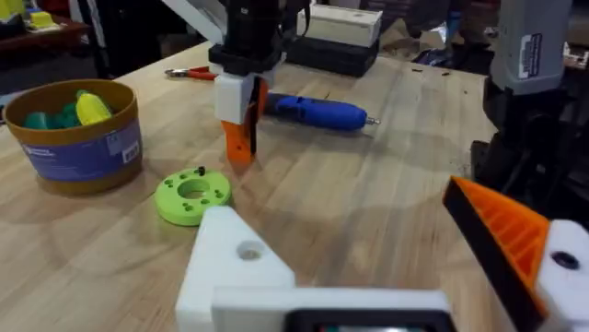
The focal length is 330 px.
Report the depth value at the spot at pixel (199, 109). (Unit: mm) ~613 mm.
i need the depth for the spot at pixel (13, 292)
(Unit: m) ~0.303 m.
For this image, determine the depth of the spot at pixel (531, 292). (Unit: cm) ~16.3 cm.
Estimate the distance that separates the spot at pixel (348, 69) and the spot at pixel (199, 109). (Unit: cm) ~36.8 cm.
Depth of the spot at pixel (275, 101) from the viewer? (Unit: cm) ~58.3 cm.
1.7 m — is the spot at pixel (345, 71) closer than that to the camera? Yep.
